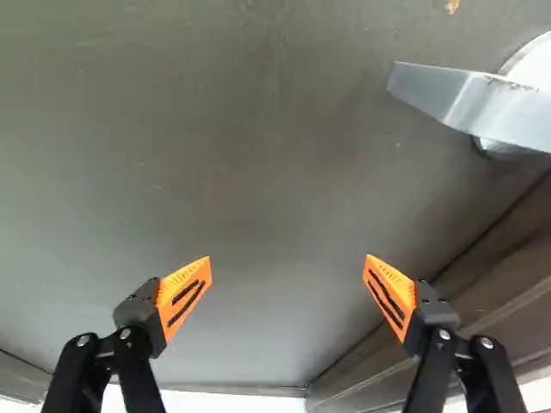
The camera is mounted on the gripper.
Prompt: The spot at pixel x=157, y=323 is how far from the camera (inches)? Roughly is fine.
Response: 5 inches

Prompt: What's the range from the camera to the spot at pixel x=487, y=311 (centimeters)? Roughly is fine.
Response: 20 centimeters

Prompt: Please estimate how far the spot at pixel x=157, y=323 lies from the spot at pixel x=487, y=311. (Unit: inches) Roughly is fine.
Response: 11 inches

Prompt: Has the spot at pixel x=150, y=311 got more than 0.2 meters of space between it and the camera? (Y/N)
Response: N

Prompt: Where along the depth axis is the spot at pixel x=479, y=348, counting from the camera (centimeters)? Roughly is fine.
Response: 10 centimeters

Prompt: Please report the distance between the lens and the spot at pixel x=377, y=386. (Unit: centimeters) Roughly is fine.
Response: 37 centimeters

